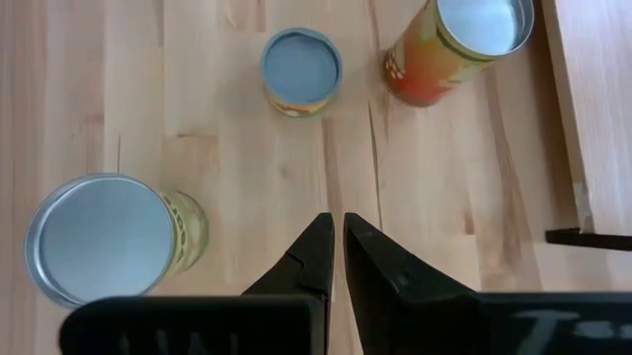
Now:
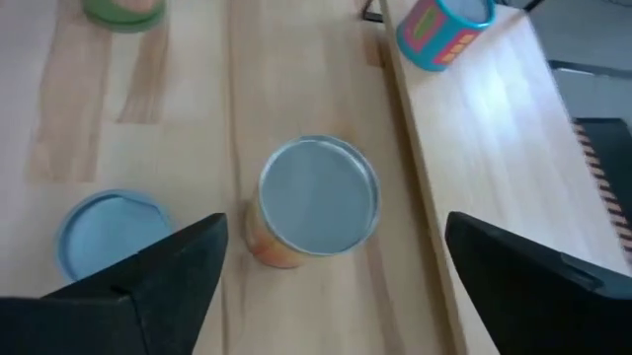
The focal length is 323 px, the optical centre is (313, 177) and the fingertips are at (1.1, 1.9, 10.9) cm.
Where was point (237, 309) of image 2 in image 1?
[382, 133]
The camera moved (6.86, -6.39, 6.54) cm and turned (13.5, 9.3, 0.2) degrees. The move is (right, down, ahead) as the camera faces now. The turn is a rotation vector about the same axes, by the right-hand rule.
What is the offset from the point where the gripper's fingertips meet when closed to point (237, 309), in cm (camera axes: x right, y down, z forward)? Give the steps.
Same point in image 1: (382, 133)
Lens distortion: small
Corrected for the turn = (382, 133) rotated by (-13.5, -9.3, -0.2) degrees = (328, 210)
Shift in y = 210 - 309 = -99 px
Pixels from centre = 210 - 177 = 33 px
Depth = (focal length * move down - pixels from centre * move ahead) / shift = (323 * (-6.39) - 33 * 6.54) / (-99) = (-2063.97 - 215.82) / (-99) = -2279.79 / (-99) = 23.0 cm
Right of the camera = (x - centre x) * depth / focal length = (237 - 313) * 23.0 / 323 = -5.4 cm
Down from the camera = (y - centre y) * depth / focal length = (309 - 177) * 23.0 / 323 = 9.4 cm
From the fingertips = (right, down, depth) - fingertips = (-5.4, 9.4, 23.0) - (1.1, 1.9, 10.9) = (-6.5, 7.5, 12.1) cm
If I closed now, would that point be between the fingertips? no
